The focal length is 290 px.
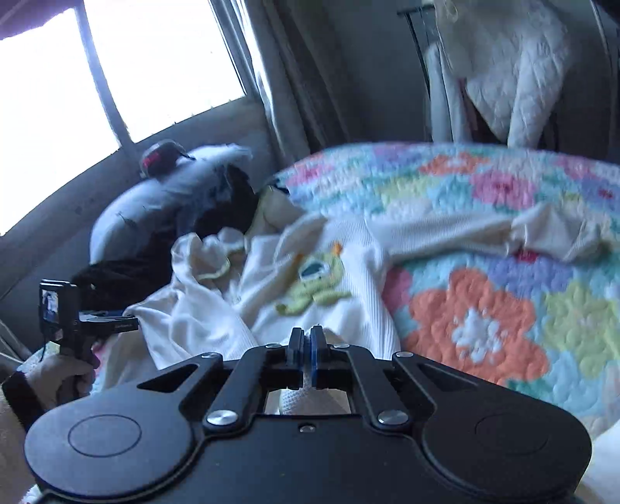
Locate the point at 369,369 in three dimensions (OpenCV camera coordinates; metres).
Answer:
(0.019, 0.030, 0.080)

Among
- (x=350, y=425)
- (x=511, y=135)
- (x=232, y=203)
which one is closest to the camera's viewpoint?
(x=350, y=425)

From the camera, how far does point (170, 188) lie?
31.80 inches

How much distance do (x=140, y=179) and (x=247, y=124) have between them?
1.934ft

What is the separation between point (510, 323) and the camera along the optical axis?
246 millimetres

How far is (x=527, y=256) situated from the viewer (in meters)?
0.304

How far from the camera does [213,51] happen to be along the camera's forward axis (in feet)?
3.583

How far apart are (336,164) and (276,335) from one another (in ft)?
2.151

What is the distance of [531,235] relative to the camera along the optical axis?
29.3 centimetres

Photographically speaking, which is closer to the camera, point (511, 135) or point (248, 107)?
point (511, 135)

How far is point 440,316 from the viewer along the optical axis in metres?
0.291

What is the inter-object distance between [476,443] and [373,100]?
159.3 centimetres

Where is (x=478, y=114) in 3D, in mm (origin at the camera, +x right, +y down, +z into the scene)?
(628, -563, 802)

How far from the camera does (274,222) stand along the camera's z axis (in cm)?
53.7

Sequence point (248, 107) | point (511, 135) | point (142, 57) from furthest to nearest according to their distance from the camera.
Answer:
point (248, 107), point (142, 57), point (511, 135)

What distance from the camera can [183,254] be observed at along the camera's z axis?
0.505 meters

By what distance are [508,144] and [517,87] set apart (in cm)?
20.3

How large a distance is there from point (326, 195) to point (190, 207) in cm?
35.4

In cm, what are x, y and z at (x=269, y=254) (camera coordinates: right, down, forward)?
(-6.0, -2.3, 46.0)

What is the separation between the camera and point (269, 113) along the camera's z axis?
116.0 centimetres

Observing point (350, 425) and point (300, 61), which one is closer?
point (350, 425)

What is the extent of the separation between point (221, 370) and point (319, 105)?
1382 millimetres
